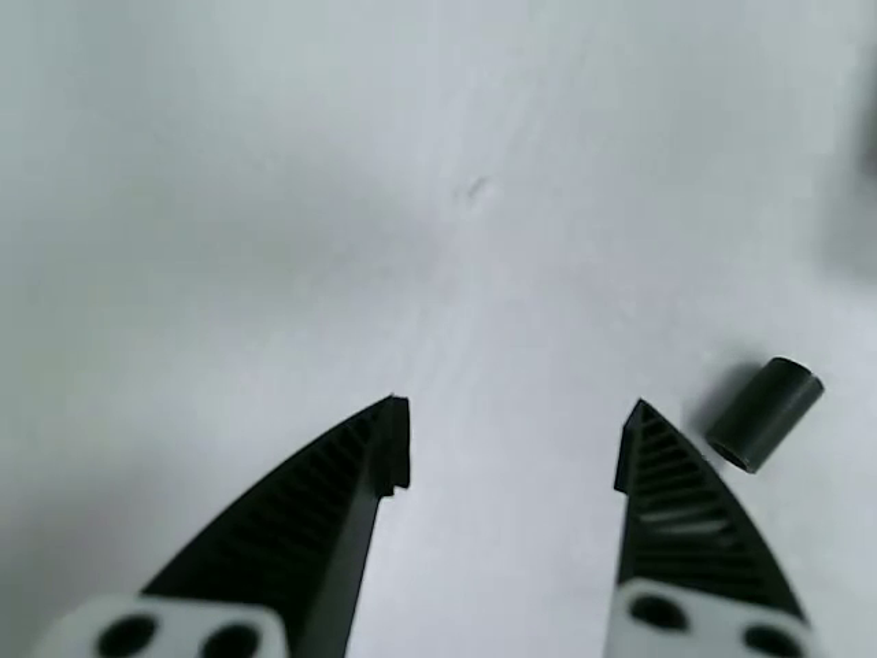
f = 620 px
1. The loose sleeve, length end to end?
3.5 centimeters.
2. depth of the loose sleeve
18.1 centimeters.
